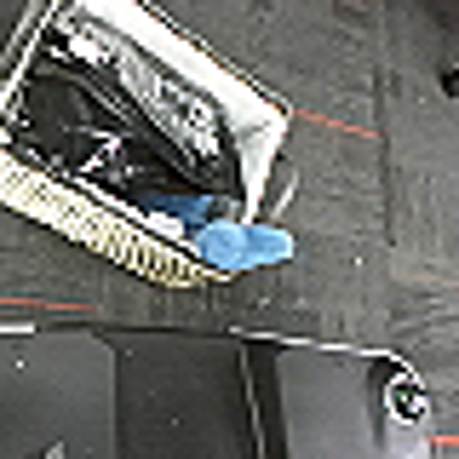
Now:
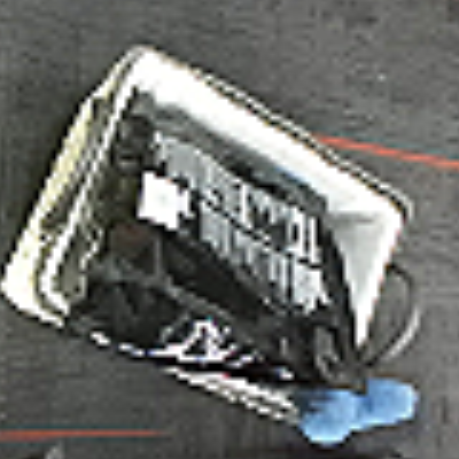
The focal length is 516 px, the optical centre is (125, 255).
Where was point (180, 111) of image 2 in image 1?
[107, 24]
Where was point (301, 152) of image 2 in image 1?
[203, 59]
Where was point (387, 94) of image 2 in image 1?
[284, 64]
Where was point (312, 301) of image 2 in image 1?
[207, 149]
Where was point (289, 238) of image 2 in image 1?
[192, 115]
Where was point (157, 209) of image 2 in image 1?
[82, 51]
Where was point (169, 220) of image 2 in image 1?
[91, 60]
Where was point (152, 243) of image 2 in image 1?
[76, 67]
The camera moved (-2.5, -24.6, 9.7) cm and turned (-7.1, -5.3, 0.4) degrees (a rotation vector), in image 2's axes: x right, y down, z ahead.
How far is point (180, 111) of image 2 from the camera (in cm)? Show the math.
In image 1: (107, 24)
Lens distortion: small
Without the rotation = (107, 24) rotated by (7.1, 5.3, -0.4) degrees = (153, -58)
Disparity in y = -58 − 111 = -169 px
Pixels from centre = -58 − 255 = -313 px
Depth = (focal length × move down − pixels from centre × move ahead) ÷ disparity = (516 × (-24.6) − (-313) × 9.7) ÷ (-169) = (-12693.6 − (-3036.1)) ÷ (-169) = -9657.5 ÷ (-169) = 57.1 cm
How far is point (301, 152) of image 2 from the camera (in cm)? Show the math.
In image 1: (203, 59)
Lens distortion: small
Without the rotation = (203, 59) rotated by (7.1, 5.3, -0.4) degrees = (257, -24)
Disparity in y = -24 − 152 = -176 px
Pixels from centre = -24 − 255 = -279 px
Depth = (focal length × move down − pixels from centre × move ahead) ÷ disparity = (516 × (-24.6) − (-279) × 9.7) ÷ (-176) = (-12693.6 − (-2706.3)) ÷ (-176) = -9987.3 ÷ (-176) = 56.7 cm
